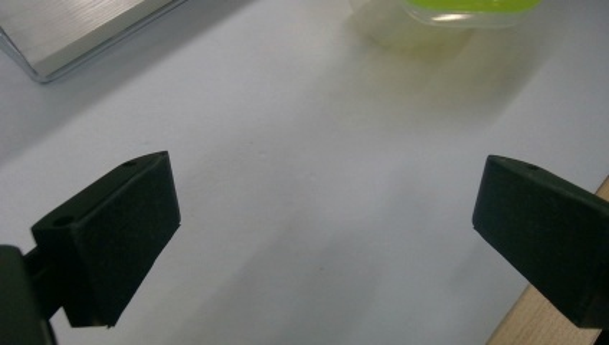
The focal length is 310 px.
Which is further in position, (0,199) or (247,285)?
(0,199)

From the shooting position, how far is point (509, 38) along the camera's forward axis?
0.188 meters

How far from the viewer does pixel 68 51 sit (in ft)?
0.636

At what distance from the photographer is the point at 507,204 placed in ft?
0.247

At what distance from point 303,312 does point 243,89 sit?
0.411ft

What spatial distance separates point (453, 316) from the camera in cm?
11.9

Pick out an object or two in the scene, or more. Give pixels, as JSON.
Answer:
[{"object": "bowl", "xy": [466, 12]}]

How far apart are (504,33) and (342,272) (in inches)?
6.98

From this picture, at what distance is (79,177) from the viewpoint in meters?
0.162

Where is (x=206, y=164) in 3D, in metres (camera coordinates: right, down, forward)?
(-0.051, -0.004, 0.160)

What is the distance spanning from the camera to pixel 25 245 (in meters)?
0.145

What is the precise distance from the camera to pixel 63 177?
163 mm

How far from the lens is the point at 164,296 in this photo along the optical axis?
130 mm

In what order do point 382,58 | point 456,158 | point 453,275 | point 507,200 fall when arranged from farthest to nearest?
point 382,58 → point 456,158 → point 453,275 → point 507,200

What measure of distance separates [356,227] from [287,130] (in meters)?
0.064

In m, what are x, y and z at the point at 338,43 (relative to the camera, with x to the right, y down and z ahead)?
(0.021, -0.081, 0.196)

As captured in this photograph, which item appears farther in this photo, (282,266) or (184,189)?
(184,189)

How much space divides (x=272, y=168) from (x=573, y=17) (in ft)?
0.684
